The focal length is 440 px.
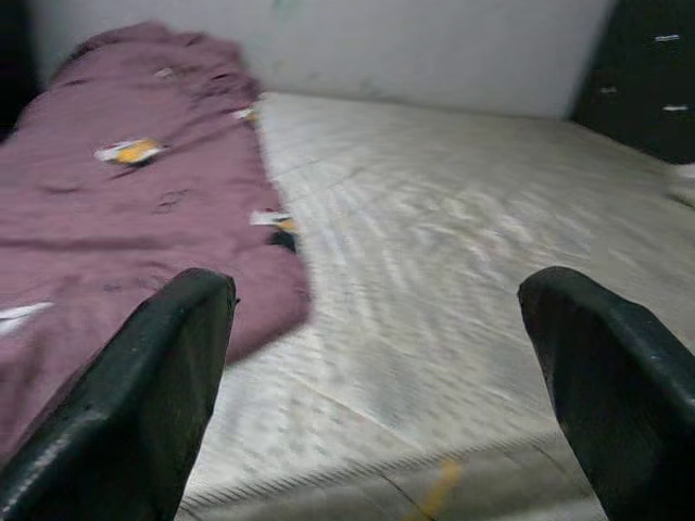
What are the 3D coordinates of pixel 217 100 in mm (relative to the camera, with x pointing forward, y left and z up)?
(1041, 311, 368)

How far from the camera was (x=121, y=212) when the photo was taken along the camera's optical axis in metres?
0.558

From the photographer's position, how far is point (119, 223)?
0.533m

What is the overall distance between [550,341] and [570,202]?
2.988 ft

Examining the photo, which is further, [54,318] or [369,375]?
[369,375]

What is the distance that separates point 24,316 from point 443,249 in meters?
0.501

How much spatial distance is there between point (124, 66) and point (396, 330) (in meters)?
0.971

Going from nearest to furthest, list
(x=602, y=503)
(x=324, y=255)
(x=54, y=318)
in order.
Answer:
1. (x=602, y=503)
2. (x=54, y=318)
3. (x=324, y=255)

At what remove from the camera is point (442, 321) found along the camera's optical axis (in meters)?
0.496

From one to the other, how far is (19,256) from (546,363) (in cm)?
51.7

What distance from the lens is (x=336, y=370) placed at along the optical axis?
0.408 m

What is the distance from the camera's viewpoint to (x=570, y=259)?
0.673 meters

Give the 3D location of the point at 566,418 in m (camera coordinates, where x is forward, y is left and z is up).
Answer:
(0.085, -0.042, -0.032)

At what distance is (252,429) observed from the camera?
340mm

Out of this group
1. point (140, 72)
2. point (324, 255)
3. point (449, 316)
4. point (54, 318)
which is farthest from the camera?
point (140, 72)

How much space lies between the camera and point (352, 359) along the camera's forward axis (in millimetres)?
425

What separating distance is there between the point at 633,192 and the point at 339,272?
2.772 feet

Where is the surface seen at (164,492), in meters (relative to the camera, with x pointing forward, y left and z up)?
(0.068, 0.028, -0.037)

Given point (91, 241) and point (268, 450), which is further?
point (91, 241)

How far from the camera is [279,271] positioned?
0.481m

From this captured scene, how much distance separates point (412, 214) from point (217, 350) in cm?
66.3

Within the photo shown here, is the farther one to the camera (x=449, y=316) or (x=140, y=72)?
(x=140, y=72)

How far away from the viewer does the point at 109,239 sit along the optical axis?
0.490m
